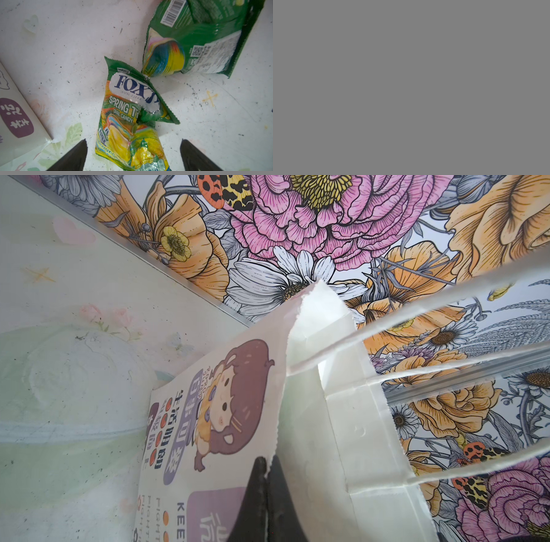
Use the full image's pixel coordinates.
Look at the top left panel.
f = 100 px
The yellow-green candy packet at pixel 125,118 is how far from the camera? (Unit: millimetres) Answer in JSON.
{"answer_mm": 123}

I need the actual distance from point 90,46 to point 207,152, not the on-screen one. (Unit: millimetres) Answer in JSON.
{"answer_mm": 270}

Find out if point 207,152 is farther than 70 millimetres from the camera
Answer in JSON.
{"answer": true}

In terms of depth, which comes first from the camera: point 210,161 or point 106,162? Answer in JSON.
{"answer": "point 210,161"}

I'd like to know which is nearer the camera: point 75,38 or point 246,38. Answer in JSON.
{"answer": "point 246,38"}

